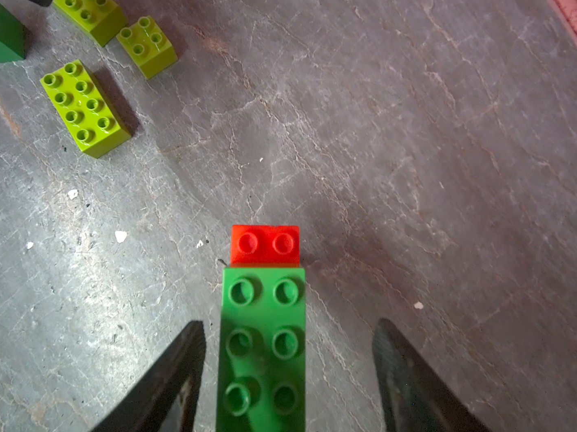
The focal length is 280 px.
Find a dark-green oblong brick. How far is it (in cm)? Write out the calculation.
Pixel: (263, 338)
Edge pixels: (220, 350), (304, 350)
Apparent span = 304 − 220 = 84 px
Real span ≈ 3.0 cm
Distance from the camera = focal length × real span ÷ apparent span = 280 × 3.0 ÷ 84 = 10.0 cm
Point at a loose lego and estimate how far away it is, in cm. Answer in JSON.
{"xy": [85, 108], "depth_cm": 20.6}
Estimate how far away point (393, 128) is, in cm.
25.0
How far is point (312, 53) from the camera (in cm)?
25.5
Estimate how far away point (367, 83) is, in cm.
25.5
